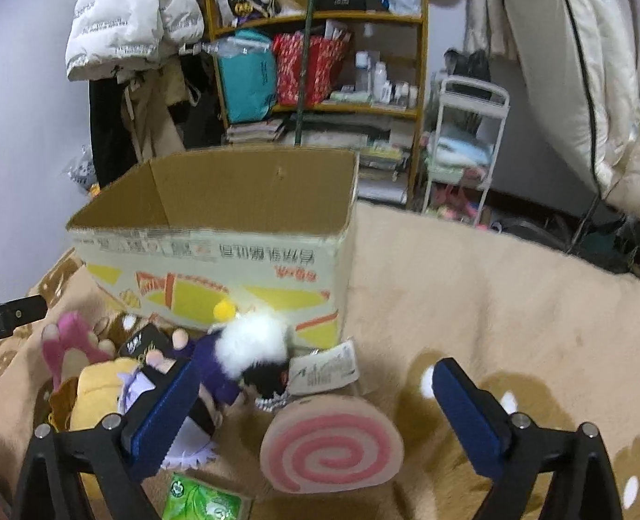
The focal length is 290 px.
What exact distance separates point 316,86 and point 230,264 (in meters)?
0.84

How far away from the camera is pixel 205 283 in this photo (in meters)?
0.19

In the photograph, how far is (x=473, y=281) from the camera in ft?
0.92

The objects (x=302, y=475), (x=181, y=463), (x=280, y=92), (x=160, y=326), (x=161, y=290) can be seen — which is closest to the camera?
(x=302, y=475)

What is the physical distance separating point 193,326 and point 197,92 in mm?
1051

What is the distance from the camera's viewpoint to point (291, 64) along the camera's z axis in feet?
2.46

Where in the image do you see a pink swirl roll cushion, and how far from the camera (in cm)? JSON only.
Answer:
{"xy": [331, 446], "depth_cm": 12.9}

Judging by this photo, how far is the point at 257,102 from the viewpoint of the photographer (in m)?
0.83

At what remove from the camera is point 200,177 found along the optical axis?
0.29m

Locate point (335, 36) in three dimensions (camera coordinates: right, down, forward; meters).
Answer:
(0.050, -0.698, 0.689)

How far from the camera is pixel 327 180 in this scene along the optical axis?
0.904ft

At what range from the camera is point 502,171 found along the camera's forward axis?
3.440 feet

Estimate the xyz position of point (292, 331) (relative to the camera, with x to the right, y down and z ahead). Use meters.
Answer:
(-0.021, 0.053, 0.209)

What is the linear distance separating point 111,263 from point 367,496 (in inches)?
10.57

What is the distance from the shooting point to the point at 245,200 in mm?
303

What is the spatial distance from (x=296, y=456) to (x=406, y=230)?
0.967ft

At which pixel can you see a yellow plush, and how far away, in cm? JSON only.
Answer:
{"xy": [94, 402], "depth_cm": 14.6}

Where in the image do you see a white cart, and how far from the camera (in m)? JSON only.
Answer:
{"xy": [466, 147], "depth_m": 0.729}

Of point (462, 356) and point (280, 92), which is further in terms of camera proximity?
point (280, 92)

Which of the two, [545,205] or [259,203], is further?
[545,205]

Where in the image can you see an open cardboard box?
[224, 230]

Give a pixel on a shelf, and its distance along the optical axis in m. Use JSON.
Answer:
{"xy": [317, 63], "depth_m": 0.738}
